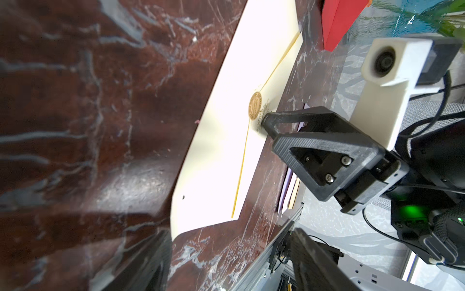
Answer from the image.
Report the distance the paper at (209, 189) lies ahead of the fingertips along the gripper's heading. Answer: Only counting the approach direction, the paper at (209, 189) is forward of the fingertip plane by 0.039 metres.
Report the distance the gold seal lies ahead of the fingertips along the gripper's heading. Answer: Only counting the approach direction, the gold seal is forward of the fingertip plane by 0.094 metres.
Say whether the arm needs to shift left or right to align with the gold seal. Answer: For alignment with the gold seal, the direction of travel is right.
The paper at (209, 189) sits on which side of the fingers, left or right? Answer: The side of the gripper that the paper at (209, 189) is on is the left.
